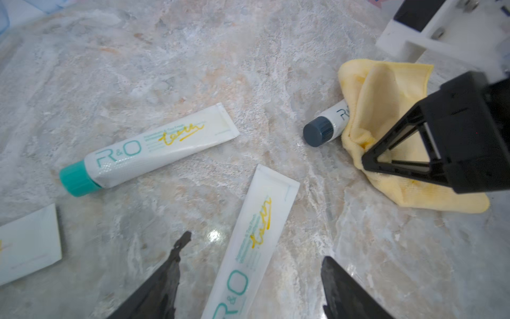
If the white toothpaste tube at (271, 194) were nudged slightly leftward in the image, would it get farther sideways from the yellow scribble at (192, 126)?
No
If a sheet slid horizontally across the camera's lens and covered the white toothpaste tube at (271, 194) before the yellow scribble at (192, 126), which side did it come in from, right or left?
Right
